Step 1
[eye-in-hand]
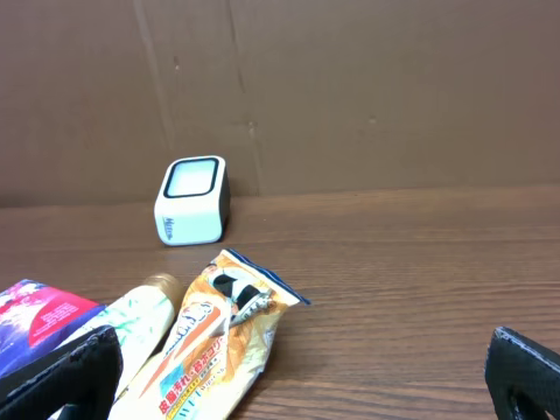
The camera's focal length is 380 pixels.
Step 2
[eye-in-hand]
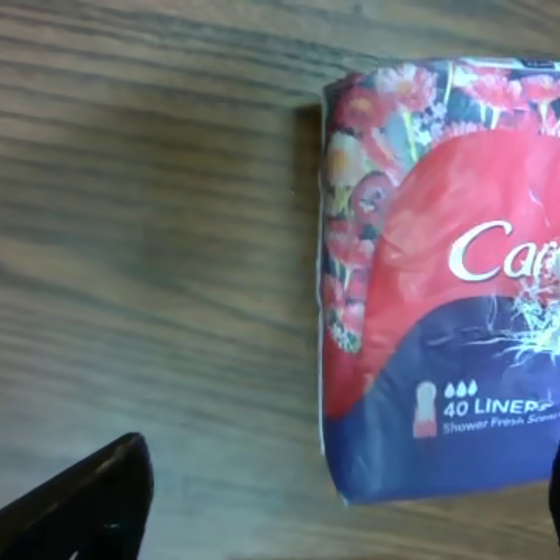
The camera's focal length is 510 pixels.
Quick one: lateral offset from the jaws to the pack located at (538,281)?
Right: 0.046 meters

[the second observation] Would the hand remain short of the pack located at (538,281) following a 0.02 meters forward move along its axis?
Yep

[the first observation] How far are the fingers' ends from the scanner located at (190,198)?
0.447 meters

